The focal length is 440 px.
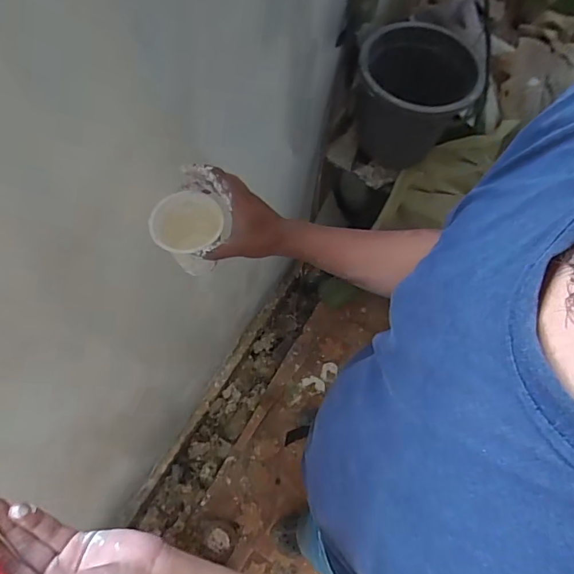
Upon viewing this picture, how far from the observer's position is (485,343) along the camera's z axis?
231 millimetres

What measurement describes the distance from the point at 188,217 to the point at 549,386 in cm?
48.0

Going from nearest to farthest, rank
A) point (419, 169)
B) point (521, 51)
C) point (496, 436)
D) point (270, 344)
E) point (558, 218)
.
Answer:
point (496, 436)
point (558, 218)
point (419, 169)
point (521, 51)
point (270, 344)

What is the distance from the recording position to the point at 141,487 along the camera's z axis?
143.8 centimetres

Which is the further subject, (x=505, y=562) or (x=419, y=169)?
(x=419, y=169)

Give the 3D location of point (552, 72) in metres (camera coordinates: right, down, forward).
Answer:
(0.809, -0.653, 1.335)

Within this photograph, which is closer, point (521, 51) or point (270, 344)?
point (521, 51)

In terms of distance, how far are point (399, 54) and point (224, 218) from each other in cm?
76.4

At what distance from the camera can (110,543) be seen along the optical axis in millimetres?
331

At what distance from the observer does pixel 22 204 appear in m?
0.47

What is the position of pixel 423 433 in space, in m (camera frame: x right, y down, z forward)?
(0.078, 0.083, 0.250)

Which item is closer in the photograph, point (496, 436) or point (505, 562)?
point (505, 562)

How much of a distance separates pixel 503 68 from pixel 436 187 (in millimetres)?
468

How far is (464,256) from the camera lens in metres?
0.28

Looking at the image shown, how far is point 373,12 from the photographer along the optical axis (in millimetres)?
947

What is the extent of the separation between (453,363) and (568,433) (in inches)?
3.05

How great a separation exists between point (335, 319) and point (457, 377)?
138.5 centimetres

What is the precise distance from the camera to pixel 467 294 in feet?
0.85

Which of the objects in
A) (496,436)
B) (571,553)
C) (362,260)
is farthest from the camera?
(362,260)

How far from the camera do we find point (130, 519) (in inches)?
56.47

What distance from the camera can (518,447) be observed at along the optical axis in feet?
0.62

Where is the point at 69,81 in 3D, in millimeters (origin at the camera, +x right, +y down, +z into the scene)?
(-350, -331, 706)

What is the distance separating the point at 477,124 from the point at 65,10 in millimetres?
1033
